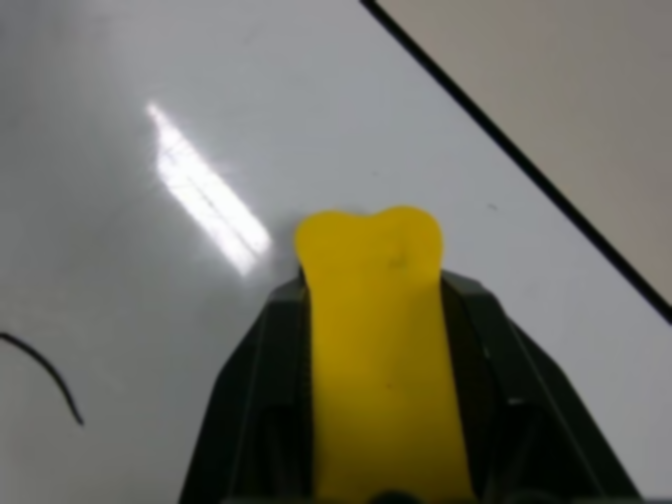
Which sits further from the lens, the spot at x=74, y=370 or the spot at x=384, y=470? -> the spot at x=74, y=370
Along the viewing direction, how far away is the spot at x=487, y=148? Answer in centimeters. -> 12.3 centimeters
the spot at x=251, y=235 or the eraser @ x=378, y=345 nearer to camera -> the eraser @ x=378, y=345
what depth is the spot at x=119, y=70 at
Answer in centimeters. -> 11.8 centimeters
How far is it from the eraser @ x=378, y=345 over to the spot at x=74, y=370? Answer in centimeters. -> 7.2 centimeters
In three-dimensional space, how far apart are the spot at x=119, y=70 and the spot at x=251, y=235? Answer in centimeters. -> 6.2 centimeters
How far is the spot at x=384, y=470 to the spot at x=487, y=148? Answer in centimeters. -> 9.4 centimeters
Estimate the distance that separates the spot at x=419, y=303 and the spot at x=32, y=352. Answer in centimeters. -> 8.9 centimeters
